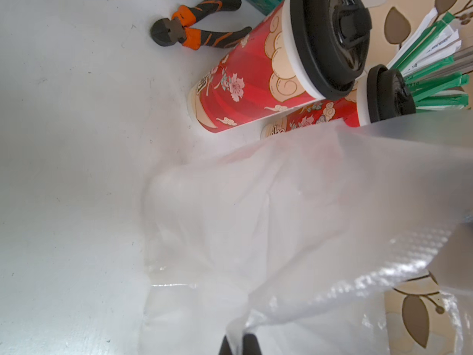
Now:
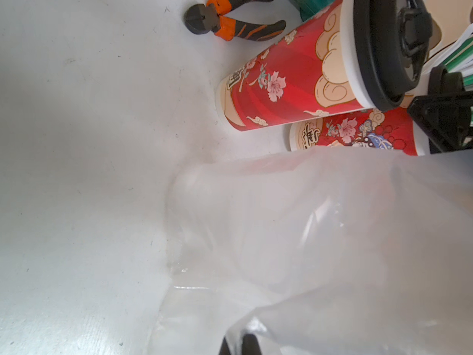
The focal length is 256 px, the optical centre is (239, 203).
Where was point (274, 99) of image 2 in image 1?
[236, 99]
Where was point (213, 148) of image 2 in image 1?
[188, 151]
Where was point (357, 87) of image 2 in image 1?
[304, 80]
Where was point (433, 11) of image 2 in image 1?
[398, 5]
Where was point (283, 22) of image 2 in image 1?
[248, 28]
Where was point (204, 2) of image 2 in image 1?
[169, 16]
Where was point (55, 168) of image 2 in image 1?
[33, 178]
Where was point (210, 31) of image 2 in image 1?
[177, 43]
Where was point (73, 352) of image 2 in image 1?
[62, 350]
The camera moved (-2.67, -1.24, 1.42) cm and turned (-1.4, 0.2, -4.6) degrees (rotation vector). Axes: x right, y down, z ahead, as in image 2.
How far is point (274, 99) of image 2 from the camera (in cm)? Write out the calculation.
Match in image 1: (236, 99)
Lens distortion: small, but non-square pixels can throw off triangulation
Estimated depth: about 23.0 cm
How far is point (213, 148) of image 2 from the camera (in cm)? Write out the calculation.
Match in image 1: (188, 151)
Lens distortion: small
Without the rotation = (188, 151) rotated by (1.4, -0.2, 4.6) degrees = (191, 140)
Disparity in x = 191 - 213 = -22 px
Pixels from centre = 191 - 239 = -48 px
Depth = (focal length * move right - pixels from centre * move ahead) / disparity = (256 * (-2.67) - (-48) * 1.42) / (-22) = (-683.52 - (-68.16)) / (-22) = -615.36 / (-22) = 28.0 cm
